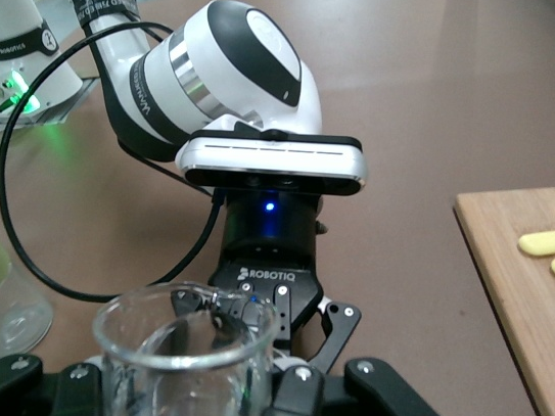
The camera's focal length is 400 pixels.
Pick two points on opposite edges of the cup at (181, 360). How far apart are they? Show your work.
True size ≈ 4.9 cm
Endpoints: (102, 360), (272, 360)
Apparent size = 272 - 102 = 170 px
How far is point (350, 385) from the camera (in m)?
0.103
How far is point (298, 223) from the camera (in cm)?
28.2
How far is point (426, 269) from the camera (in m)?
0.372
